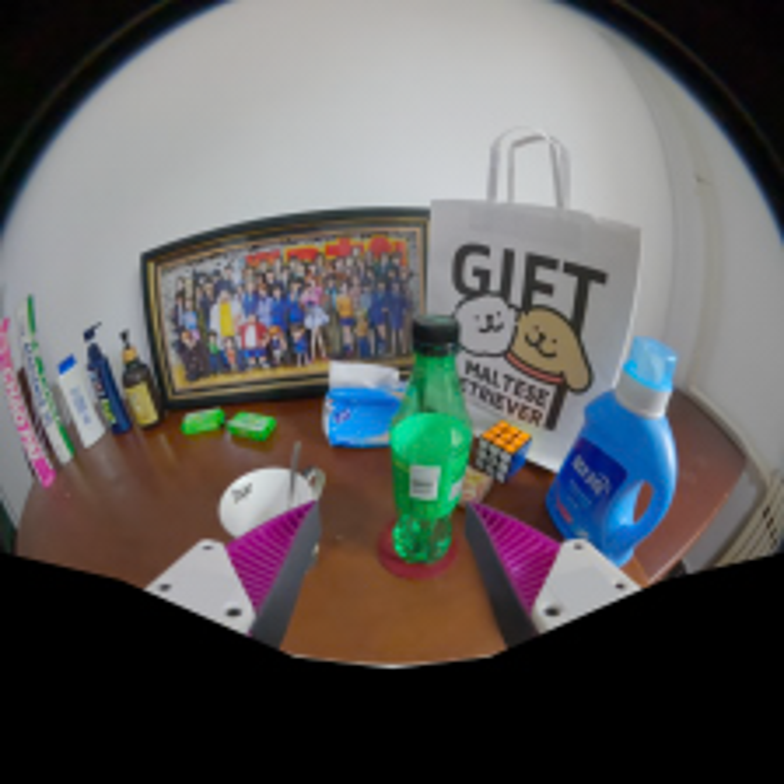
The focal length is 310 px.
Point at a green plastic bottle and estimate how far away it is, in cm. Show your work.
Pixel: (432, 435)
Endpoints: (390, 439), (470, 439)
Apparent size = 470 - 390 = 80 px
Real size ≈ 5.6 cm
Depth = focal length · real size / apparent size = 310 · 5.6 / 80 = 21.7 cm
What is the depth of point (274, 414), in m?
0.54
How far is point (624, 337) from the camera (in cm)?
26.1
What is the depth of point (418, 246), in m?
0.54
